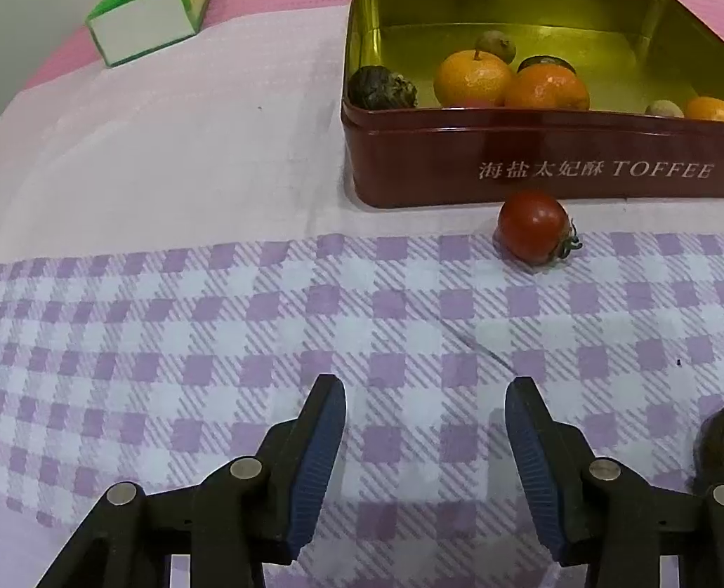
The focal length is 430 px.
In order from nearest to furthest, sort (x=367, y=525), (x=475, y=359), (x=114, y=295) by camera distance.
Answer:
(x=367, y=525) < (x=475, y=359) < (x=114, y=295)

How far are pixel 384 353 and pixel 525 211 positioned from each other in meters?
0.075

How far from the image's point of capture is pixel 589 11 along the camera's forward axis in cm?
23.8

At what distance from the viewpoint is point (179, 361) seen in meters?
0.164

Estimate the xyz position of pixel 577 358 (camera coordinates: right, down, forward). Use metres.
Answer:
(0.079, 0.025, 0.144)

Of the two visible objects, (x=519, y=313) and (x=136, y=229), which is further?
(x=136, y=229)

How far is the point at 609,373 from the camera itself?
0.139 metres

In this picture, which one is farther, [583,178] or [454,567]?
[583,178]

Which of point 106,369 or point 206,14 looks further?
point 206,14

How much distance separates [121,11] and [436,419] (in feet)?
1.293

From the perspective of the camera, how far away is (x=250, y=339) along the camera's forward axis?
0.164 m

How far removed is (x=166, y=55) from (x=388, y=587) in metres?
0.393

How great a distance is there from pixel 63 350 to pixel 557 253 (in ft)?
0.753

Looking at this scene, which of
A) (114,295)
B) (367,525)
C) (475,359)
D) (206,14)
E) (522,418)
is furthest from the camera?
(206,14)

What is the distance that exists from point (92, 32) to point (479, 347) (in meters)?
0.407

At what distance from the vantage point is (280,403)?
15.1 cm

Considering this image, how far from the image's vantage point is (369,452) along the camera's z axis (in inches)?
5.47

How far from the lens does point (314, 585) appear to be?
119 millimetres

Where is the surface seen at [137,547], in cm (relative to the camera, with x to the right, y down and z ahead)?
(-4.2, 4.5, 6.0)

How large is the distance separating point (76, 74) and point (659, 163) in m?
0.495

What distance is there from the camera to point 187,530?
69 mm

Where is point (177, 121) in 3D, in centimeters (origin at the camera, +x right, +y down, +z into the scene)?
(-12.3, -10.9, 24.7)

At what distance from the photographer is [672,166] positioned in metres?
0.153
